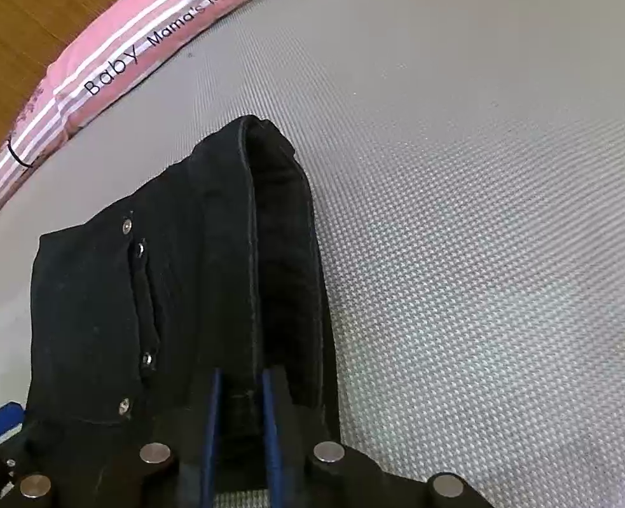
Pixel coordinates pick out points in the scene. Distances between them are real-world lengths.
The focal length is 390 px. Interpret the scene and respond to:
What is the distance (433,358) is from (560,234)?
0.084m

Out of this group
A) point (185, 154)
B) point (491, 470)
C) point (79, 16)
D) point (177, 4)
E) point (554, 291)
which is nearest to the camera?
point (491, 470)

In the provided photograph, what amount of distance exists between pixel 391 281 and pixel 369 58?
0.596 feet

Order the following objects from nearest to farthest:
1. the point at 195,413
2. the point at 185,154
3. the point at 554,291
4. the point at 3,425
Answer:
the point at 195,413 → the point at 554,291 → the point at 3,425 → the point at 185,154

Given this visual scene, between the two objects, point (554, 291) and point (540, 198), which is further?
point (540, 198)

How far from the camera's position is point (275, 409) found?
92 mm

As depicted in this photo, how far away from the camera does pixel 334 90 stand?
0.269 metres

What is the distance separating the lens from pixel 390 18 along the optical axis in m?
0.283

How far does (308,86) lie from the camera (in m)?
0.284

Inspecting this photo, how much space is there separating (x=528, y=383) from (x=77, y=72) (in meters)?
0.575

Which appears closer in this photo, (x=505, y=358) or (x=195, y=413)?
(x=195, y=413)

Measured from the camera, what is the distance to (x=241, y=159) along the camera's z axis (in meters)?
0.172

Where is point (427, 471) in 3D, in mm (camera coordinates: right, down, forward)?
(51, 87, 139)

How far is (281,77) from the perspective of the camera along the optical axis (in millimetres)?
307

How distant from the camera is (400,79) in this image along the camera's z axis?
0.246 meters

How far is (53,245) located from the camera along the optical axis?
0.889 feet

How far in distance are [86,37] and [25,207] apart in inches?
10.91

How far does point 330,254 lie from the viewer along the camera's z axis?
0.209m

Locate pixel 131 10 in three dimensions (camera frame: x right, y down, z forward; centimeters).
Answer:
(-21.3, -32.0, 39.4)

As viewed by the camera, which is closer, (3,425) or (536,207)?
(536,207)

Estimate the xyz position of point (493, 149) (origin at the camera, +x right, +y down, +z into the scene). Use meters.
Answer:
(0.100, -0.056, 0.192)

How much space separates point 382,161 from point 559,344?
13.8 centimetres

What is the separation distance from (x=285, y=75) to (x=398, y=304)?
0.221 meters
